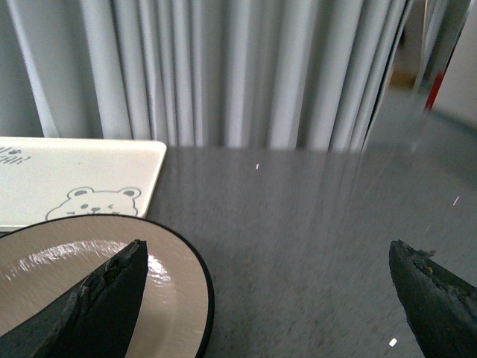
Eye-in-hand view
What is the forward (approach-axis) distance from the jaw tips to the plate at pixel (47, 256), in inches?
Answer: About 4.9 inches.
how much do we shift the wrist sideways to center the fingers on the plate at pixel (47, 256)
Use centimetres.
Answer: 18.6 centimetres left.
